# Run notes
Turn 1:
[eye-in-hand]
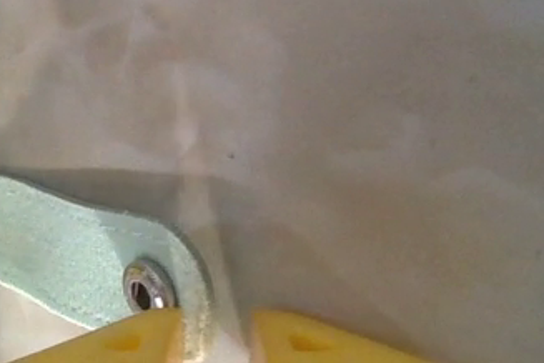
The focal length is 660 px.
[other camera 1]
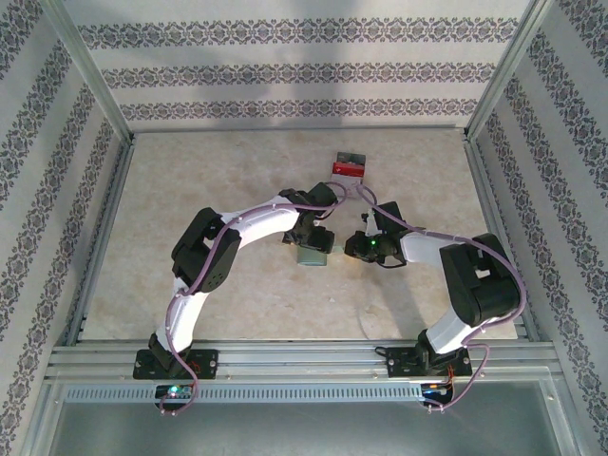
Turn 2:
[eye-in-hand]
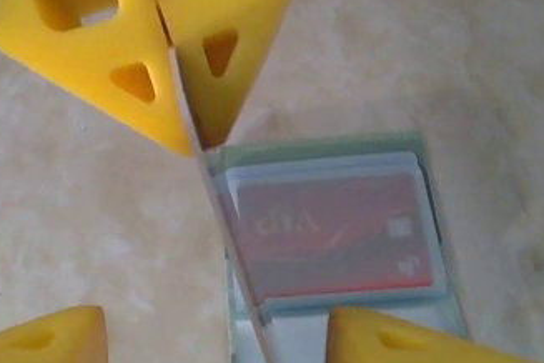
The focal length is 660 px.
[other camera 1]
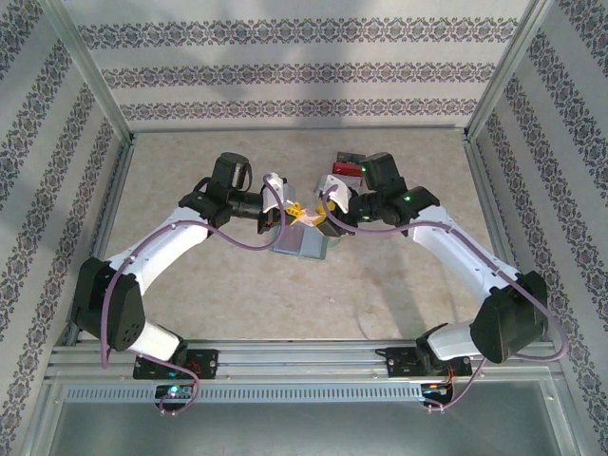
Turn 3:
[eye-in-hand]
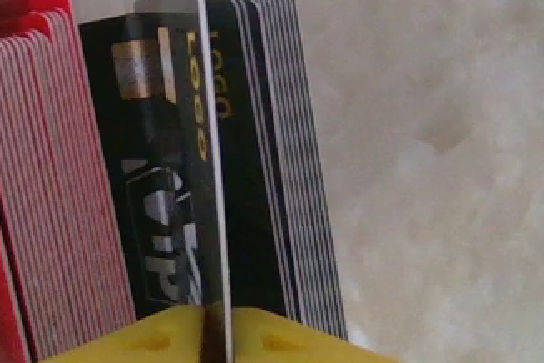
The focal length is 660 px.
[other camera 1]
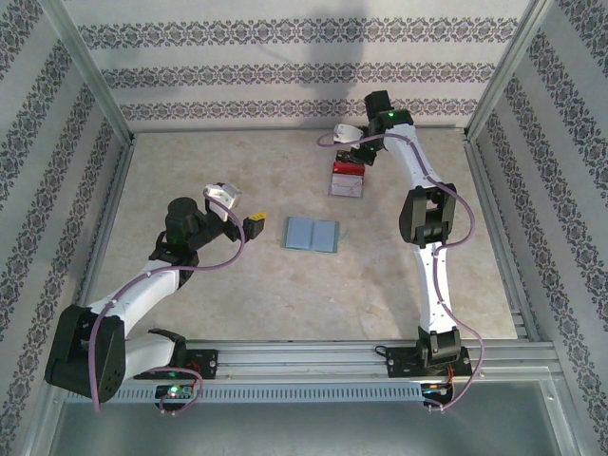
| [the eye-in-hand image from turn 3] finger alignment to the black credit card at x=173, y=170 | Left: 1 centimetre and up: 1 centimetre |
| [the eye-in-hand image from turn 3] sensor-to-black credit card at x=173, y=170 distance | 12 centimetres |
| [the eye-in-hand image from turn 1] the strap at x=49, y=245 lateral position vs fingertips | Left: 3 centimetres |
